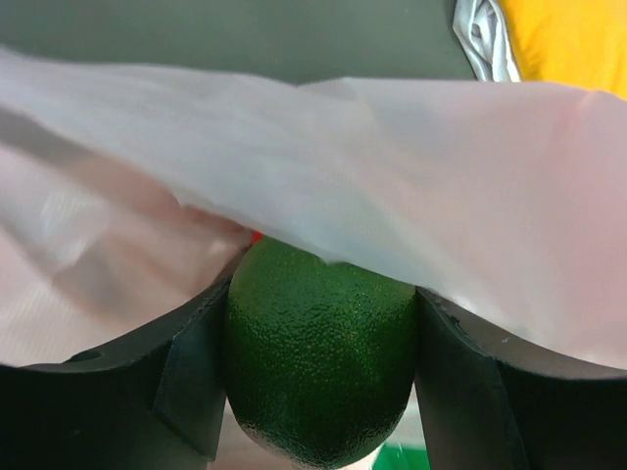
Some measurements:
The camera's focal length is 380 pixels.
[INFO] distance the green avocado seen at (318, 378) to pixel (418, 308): 4 centimeters
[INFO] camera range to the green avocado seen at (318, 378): 10 centimeters
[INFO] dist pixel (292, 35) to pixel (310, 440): 25 centimeters
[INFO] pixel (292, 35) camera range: 26 centimeters
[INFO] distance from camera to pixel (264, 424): 10 centimeters
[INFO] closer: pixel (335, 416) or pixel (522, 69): pixel (335, 416)
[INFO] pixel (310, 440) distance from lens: 10 centimeters
